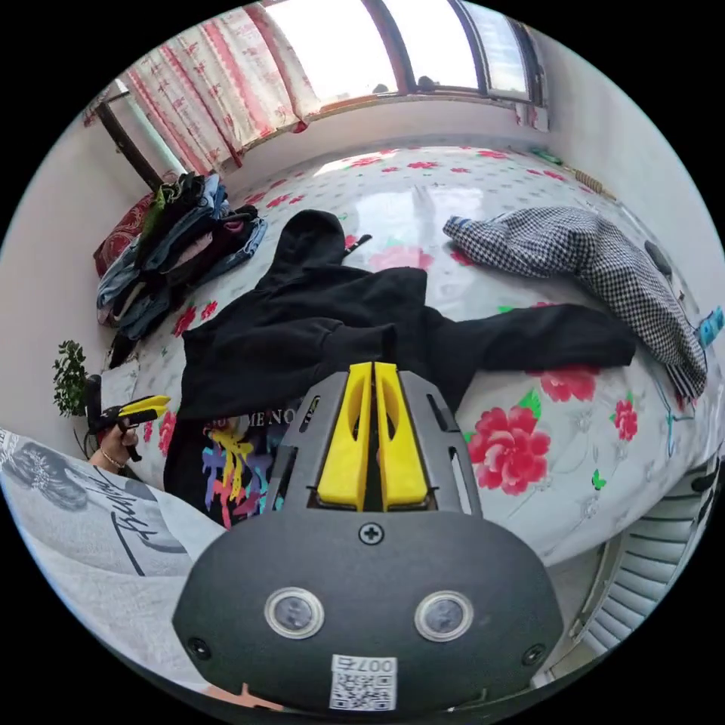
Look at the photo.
How far is point (x=455, y=195) from me, looking through this camera?
[1] 99.4 centimetres
[2] 22.2 centimetres
[3] 47.0 centimetres
[4] 10.5 centimetres
3
Please verify whether the lens is less than 15 centimetres from point (x=265, y=442).
[1] No
[2] Yes
1
Camera-to-point (x=500, y=433) range?
[1] 22.9 centimetres
[2] 34.5 centimetres
1
what depth is point (x=486, y=508) at
[1] 41.1 centimetres
[2] 19.5 centimetres
[3] 86.6 centimetres
2
Camera distance of point (x=221, y=464)?
[1] 28.7 centimetres
[2] 99.9 centimetres
[3] 15.4 centimetres
[4] 53.6 centimetres
1
